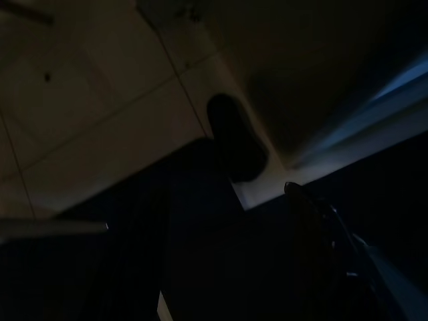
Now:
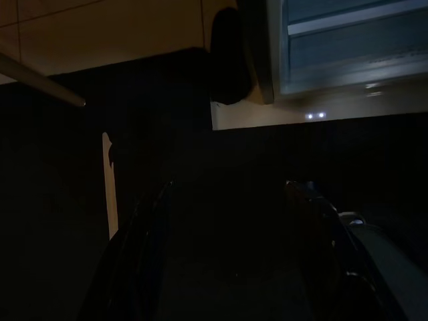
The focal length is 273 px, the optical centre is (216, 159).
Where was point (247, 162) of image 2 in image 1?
[291, 231]
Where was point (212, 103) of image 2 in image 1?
[234, 185]
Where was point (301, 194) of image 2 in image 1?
on the gripper
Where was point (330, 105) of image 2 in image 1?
[349, 148]
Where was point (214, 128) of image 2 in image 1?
[245, 208]
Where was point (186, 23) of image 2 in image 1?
[181, 119]
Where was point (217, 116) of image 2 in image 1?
[244, 195]
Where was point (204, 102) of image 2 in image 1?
[227, 186]
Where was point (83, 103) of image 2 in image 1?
[106, 227]
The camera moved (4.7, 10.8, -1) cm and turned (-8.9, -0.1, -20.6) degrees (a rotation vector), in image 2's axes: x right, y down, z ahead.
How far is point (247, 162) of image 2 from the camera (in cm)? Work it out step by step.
Match in image 1: (291, 231)
Lens distortion: small
Corrected for the turn = (291, 231) rotated by (8.9, 0.1, 20.6) degrees = (267, 209)
Disparity in y = 209 - 162 = 47 px
Pixels from centre = 209 - 159 = 50 px
Depth = (focal length × move down - pixels from centre × move ahead) / disparity = (273 × 10.8 - 50 × (-1)) / 47 = (2948.4 - (-50)) / 47 = 2998.4 / 47 = 63.8 cm
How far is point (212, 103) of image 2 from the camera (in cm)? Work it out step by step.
Match in image 1: (234, 185)
Lens distortion: small
Corrected for the turn = (234, 185) rotated by (8.9, 0.1, 20.6) degrees = (232, 148)
Disparity in y = 148 - 103 = 45 px
Pixels from centre = 148 - 159 = -11 px
Depth = (focal length × move down - pixels from centre × move ahead) / disparity = (273 × 10.8 - (-11) × (-1)) / 45 = (2948.4 - 11) / 45 = 2937.4 / 45 = 65.3 cm
